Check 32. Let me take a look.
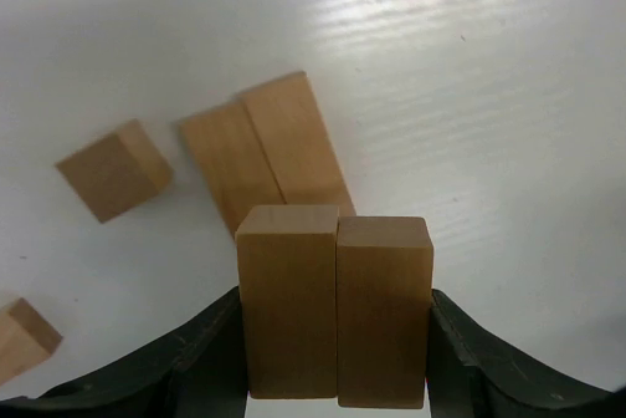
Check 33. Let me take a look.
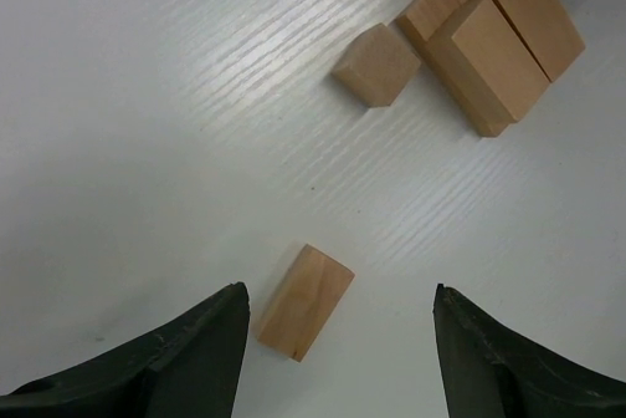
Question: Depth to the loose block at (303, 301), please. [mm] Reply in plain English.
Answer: 226 mm.

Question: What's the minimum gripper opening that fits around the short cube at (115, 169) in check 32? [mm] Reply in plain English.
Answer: Somewhere near 32 mm.

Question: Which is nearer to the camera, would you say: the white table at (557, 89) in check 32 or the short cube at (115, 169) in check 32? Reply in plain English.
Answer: The closer one is the short cube.

